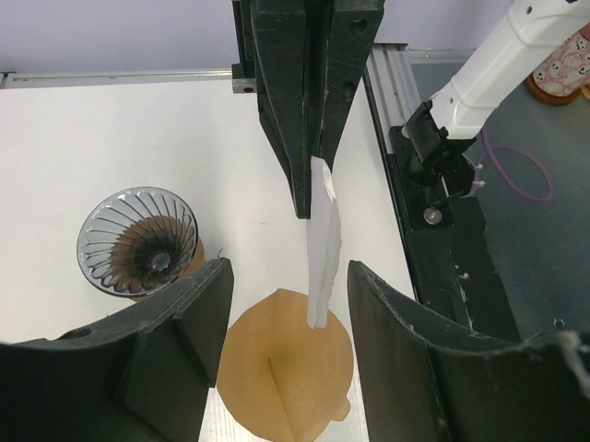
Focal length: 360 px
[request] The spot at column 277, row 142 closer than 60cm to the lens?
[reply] Yes
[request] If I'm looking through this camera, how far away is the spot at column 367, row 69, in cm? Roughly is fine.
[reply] About 71cm
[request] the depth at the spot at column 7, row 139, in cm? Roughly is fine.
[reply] About 59cm
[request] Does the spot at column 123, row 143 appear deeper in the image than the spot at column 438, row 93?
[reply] Yes
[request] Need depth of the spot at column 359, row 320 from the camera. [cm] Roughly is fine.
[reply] About 11cm
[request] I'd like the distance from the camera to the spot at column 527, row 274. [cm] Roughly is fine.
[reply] About 56cm
